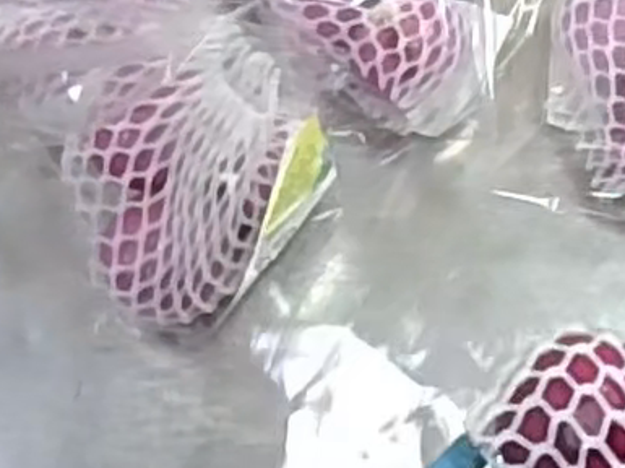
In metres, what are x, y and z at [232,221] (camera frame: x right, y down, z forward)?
(-0.040, -0.007, 0.582)

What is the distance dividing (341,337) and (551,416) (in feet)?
0.611

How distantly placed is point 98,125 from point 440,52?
0.194 meters

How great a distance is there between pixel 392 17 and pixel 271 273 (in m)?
0.162

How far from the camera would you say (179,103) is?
1.824 feet

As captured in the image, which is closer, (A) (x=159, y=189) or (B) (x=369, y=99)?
(A) (x=159, y=189)

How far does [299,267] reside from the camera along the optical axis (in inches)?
25.51

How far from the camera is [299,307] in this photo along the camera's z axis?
0.650m

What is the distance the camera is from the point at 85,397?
24.82 inches

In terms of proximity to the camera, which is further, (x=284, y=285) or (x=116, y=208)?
(x=284, y=285)

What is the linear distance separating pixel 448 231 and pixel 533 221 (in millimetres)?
50

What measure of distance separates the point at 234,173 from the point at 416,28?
5.90 inches

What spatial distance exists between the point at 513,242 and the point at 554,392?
23.9 centimetres

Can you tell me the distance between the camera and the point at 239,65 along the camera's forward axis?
553 mm

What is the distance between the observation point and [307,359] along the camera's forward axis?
0.575 metres

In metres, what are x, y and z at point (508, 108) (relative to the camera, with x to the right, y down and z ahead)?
(0.115, -0.074, 0.641)

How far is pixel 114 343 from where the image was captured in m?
0.638

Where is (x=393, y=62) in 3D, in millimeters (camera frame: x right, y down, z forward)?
(46, -98, 626)

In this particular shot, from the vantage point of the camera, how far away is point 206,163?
0.557m

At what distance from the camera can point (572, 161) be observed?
0.632 meters
